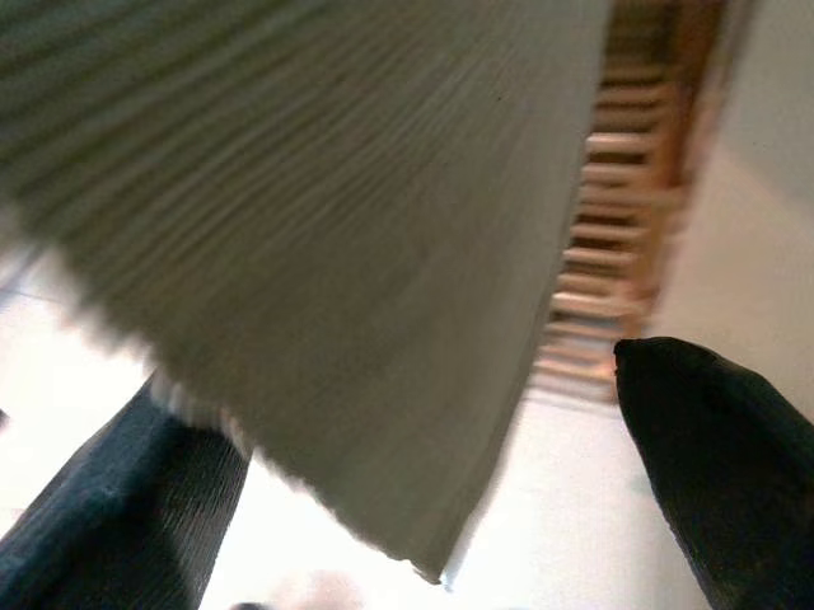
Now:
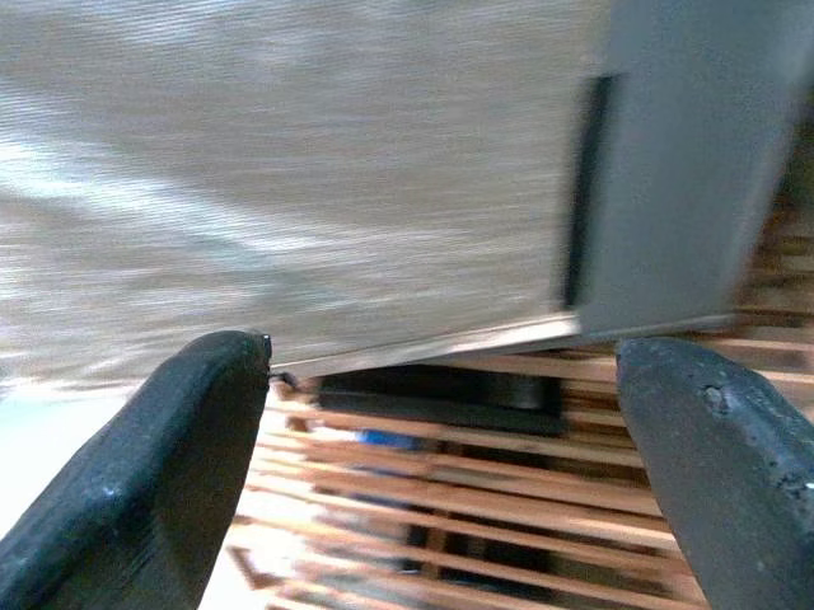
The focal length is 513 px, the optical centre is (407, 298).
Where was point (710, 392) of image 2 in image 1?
on the gripper
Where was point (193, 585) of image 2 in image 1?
on the gripper
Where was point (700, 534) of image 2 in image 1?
on the gripper
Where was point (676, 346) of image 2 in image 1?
on the gripper
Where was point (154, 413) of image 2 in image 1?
on the gripper
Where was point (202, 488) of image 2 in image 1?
on the gripper
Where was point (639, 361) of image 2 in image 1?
on the gripper
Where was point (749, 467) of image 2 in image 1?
on the gripper
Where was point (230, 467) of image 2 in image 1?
on the gripper
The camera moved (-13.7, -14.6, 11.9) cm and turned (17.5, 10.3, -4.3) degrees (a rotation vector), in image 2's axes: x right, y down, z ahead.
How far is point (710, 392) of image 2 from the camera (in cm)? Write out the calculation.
In image 1: it moves with the camera, so can't triangulate
Estimated depth ≈ 7.1 cm
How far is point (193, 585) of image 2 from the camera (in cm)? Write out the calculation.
In image 1: it moves with the camera, so can't triangulate
Estimated depth ≈ 7.0 cm
